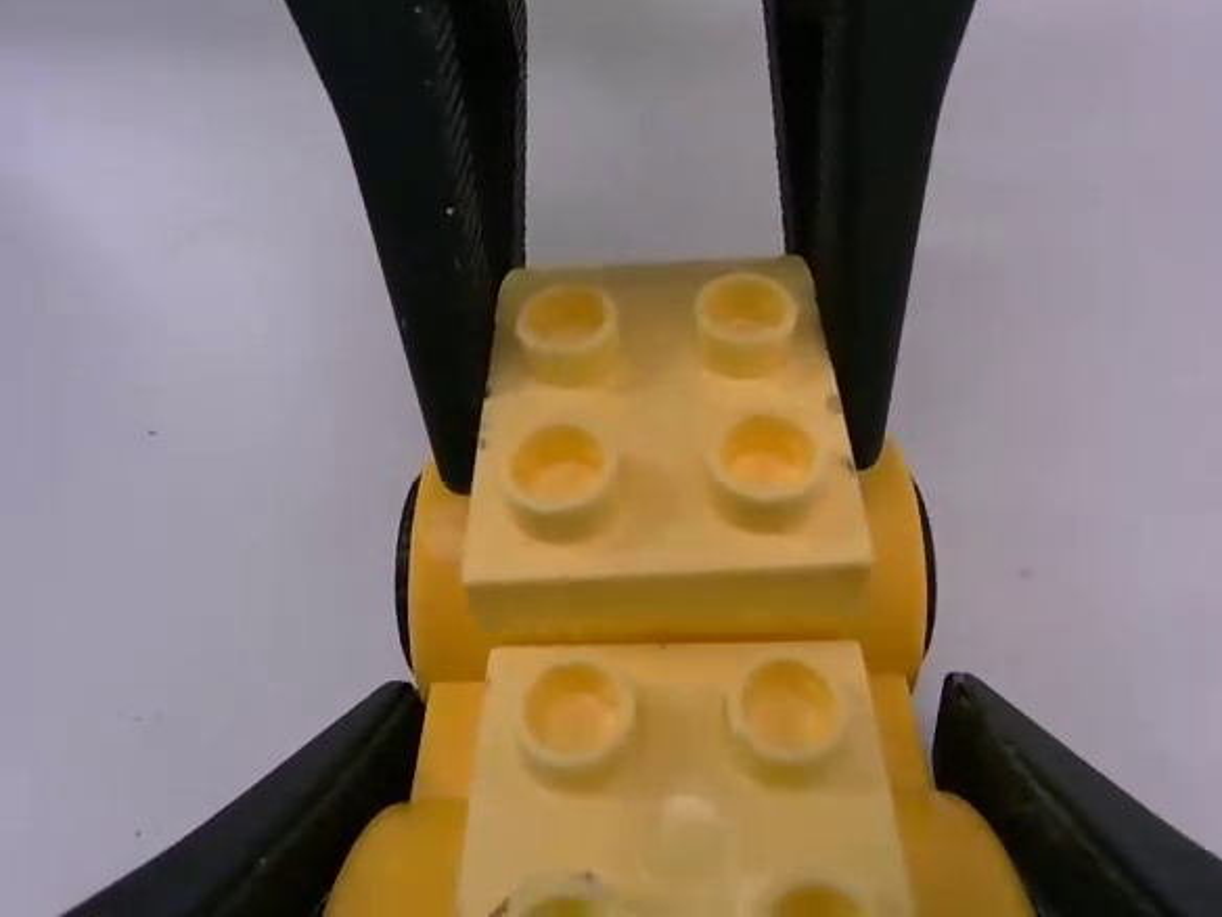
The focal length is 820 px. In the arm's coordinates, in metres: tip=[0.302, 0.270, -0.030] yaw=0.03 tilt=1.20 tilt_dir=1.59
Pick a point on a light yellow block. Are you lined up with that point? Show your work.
Light yellow block: at (658, 779)
Spot straight below the gripper: (678, 724)
Error right in the image ≈ -0.003 m
Error up in the image ≈ -0.017 m
Image right, in the arm's axes = (cos(yaw), sin(yaw)) = (cos(0.03), sin(0.03)) = (1.000, 0.030)
Image up, in the arm's axes = (-sin(yaw), cos(yaw)) = (-0.030, 1.000)
Move = error right × image right + error up × image up = -0.003 × (1.000, 0.030) + (-0.017) × (-0.030, 1.000) = (-0.002, -0.017) m
New position = tip + move = (0.302, 0.270) + (-0.002, -0.017) = (0.300, 0.253) m
Length of the move = √((-0.002)² + (-0.017)²) = 0.017 m
Lined up (within 0.02 m)? 0.017 < 0.02, so yes
